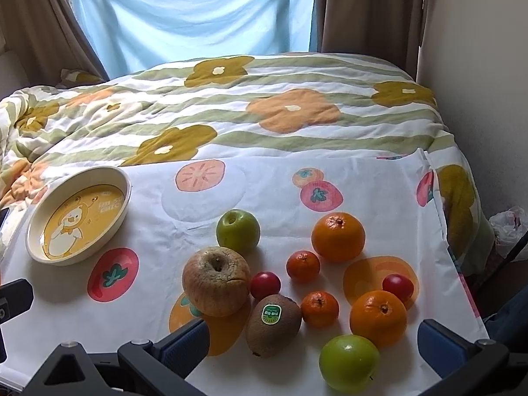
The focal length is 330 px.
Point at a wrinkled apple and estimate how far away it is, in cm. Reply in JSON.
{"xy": [216, 280], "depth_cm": 30.1}
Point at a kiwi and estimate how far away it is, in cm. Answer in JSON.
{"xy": [274, 324], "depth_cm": 29.7}
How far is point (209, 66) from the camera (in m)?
1.179
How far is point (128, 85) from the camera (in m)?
1.116
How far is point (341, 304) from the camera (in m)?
0.352
